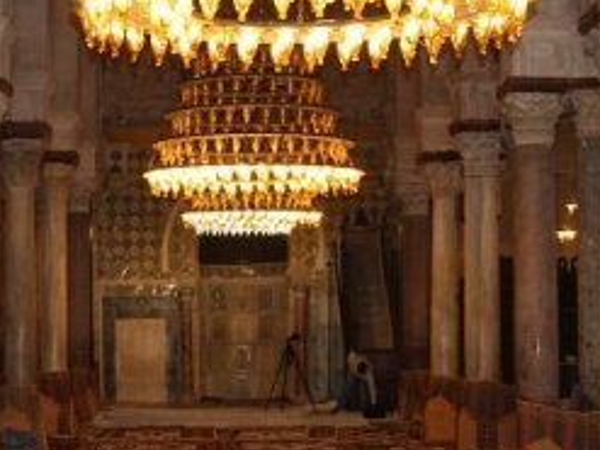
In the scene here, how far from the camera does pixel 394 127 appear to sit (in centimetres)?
2038

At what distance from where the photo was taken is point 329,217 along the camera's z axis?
21.5 m

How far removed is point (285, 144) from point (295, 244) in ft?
27.7

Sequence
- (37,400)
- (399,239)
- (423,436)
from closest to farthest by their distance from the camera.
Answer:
1. (37,400)
2. (423,436)
3. (399,239)

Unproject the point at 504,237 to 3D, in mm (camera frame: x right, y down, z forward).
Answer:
(3030, 193, 23541)

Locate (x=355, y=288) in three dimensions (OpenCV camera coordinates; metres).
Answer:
(0.75, 0.86, 21.16)

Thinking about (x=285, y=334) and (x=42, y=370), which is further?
(x=285, y=334)

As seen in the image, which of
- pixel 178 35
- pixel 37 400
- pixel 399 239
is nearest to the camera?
pixel 178 35

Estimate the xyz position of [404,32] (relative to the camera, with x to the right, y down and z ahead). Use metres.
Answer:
(0.56, -1.04, 8.60)

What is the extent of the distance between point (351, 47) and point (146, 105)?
12.4 m

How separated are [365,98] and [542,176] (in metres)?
9.38

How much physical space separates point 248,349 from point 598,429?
12.6m

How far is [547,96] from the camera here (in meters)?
11.6

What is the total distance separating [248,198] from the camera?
15.5 meters

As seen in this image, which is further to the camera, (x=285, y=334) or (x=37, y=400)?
(x=285, y=334)

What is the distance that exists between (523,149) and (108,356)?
35.0 feet

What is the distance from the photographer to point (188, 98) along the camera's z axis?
13.3 m

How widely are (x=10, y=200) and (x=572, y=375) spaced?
834 centimetres

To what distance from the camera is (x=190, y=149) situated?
43.5 feet

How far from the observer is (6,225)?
45.4ft

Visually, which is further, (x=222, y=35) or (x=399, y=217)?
(x=399, y=217)

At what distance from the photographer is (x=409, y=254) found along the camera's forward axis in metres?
19.3

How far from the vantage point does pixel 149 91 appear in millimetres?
21095
